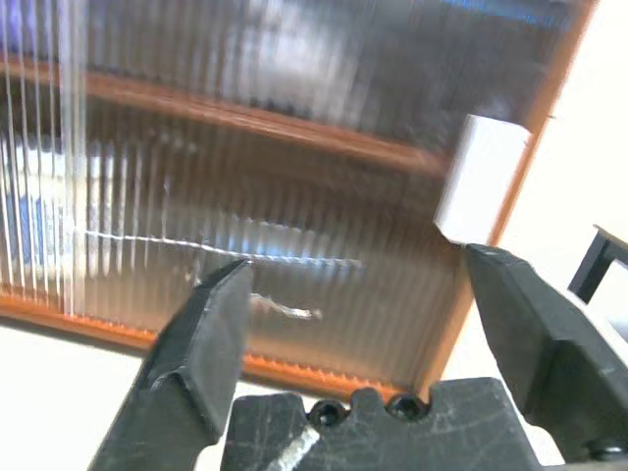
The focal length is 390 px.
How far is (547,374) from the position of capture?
7.3cm

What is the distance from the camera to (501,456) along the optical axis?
55mm

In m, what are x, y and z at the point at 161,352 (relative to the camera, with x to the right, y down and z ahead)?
(-0.028, 0.022, 0.072)

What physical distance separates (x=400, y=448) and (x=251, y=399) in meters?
0.026

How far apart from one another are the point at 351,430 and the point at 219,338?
0.037 meters

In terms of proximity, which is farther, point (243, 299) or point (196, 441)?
point (243, 299)

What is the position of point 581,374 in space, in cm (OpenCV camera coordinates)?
(4.7, 2.4, 6.5)

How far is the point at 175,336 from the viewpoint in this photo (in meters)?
0.076

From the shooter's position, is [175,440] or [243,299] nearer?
[175,440]

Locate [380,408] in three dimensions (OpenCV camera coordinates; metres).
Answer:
(0.012, 0.029, 0.063)

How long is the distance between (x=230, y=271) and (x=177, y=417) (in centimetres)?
4.0

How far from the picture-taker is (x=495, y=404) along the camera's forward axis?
61 mm

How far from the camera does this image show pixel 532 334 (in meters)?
0.076

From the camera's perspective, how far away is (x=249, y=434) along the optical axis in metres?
0.061

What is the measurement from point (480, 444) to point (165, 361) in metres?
0.055

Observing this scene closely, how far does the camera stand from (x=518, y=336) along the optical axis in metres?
0.081

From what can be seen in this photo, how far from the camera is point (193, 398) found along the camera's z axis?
0.070 meters

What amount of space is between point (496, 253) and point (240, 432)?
7.4cm

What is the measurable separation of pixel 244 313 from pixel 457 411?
58 millimetres

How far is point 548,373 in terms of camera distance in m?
0.073

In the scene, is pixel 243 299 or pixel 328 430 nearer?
pixel 328 430
